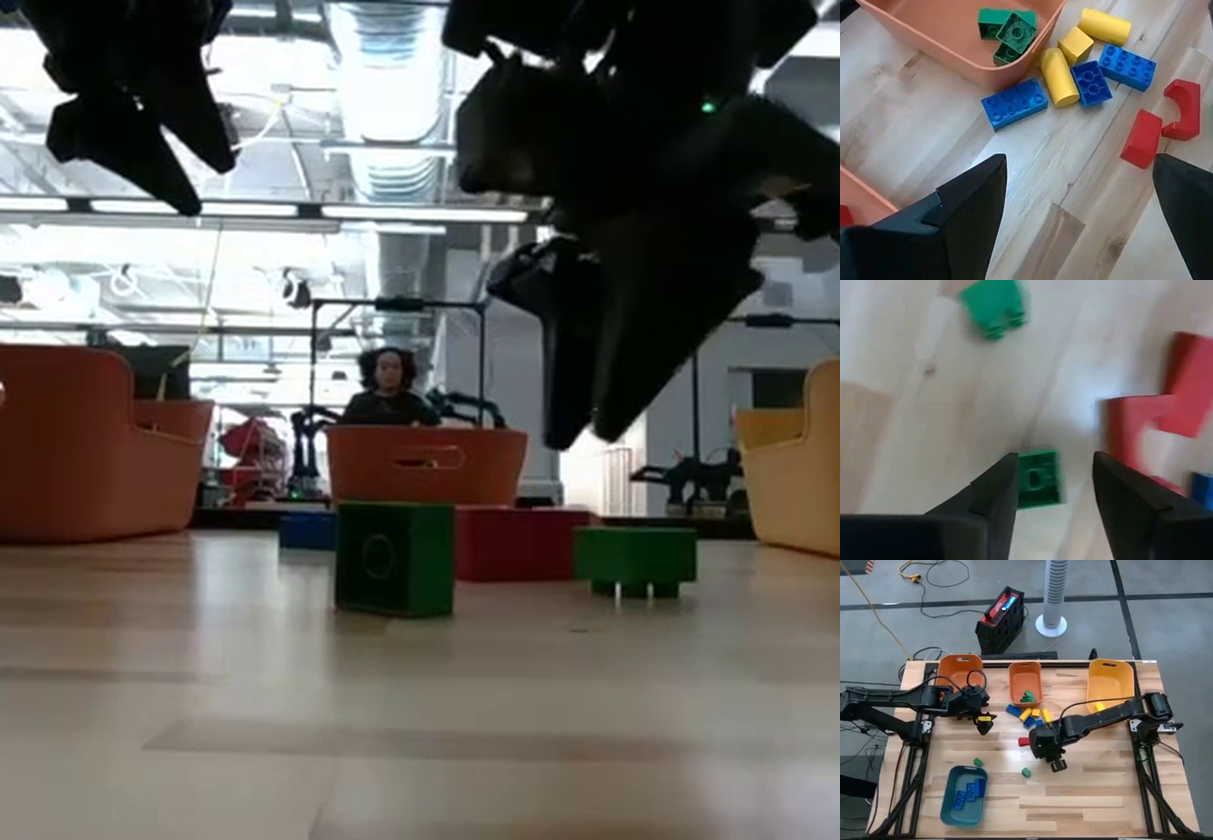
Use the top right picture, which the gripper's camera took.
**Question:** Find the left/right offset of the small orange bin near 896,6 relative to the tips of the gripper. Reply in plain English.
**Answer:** The side-to-side move that centers the gripper on the small orange bin near 896,6 is 19.8 cm to the left.

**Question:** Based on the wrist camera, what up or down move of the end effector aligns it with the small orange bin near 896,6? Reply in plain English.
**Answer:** In the gripper's frame, the small orange bin near 896,6 sits relative to its pointing line, up or down, at 6.1 cm up.

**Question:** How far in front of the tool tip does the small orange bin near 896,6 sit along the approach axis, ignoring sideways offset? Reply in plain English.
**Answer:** Counting only the direction the gripper points, the small orange bin near 896,6 is ahead of the jaw tips by 27.7 cm.

